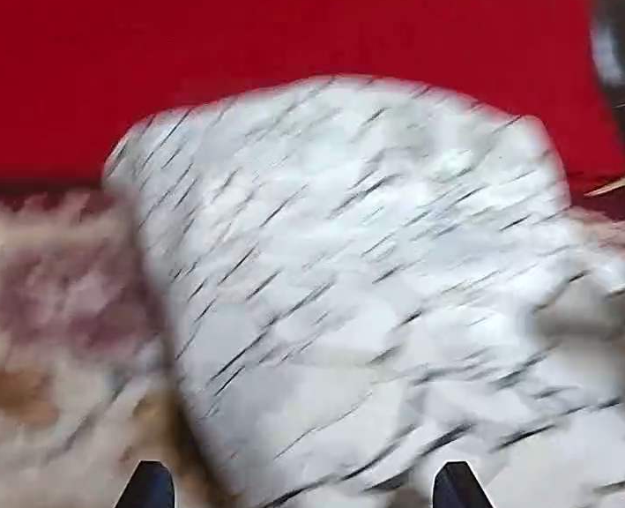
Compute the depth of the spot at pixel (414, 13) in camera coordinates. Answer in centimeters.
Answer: approx. 63.3cm
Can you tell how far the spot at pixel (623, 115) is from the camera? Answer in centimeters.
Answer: approx. 81.4cm
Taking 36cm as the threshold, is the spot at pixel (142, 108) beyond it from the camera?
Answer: yes
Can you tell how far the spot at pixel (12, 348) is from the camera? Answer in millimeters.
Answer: approx. 250mm
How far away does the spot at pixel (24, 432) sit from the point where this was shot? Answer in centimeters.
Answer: approx. 21.2cm
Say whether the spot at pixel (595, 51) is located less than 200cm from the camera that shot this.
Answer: yes
